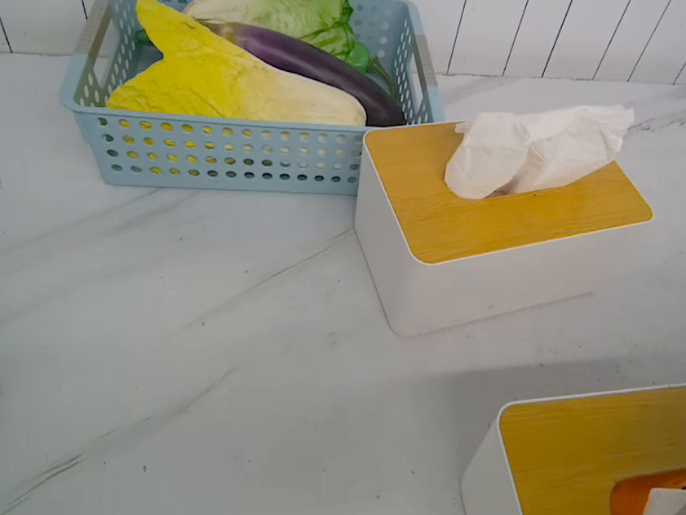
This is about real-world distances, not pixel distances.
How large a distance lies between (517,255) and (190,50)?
11.25 inches

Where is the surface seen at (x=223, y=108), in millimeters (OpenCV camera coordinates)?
(-90, -109, 438)

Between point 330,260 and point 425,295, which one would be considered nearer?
point 425,295

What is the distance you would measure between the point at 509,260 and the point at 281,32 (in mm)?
292

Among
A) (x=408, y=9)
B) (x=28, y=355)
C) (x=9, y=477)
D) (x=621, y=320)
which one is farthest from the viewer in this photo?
(x=408, y=9)

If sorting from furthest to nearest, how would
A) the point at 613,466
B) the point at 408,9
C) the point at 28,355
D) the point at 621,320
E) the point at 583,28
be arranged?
the point at 583,28, the point at 408,9, the point at 621,320, the point at 28,355, the point at 613,466

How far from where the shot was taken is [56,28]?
575mm

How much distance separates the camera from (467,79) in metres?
0.65

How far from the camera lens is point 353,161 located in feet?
1.55

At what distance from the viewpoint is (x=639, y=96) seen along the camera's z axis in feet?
2.17

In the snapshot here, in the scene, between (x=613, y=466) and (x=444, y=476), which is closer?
(x=613, y=466)

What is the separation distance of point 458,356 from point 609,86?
1.491 feet

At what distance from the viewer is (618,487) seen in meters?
0.28

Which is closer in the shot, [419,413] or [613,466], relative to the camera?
[613,466]

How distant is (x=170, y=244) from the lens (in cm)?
45.4

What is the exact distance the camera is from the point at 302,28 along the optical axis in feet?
1.69

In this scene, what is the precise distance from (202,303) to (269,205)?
10.6cm

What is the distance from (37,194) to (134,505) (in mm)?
252

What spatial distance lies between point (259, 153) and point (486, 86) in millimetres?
327

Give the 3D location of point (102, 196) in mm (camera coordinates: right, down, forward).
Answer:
(-194, -48, 476)

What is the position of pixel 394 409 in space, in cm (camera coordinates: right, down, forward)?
(3.9, 10.0, 39.4)

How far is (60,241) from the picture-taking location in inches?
17.50

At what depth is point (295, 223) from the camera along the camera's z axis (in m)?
0.48
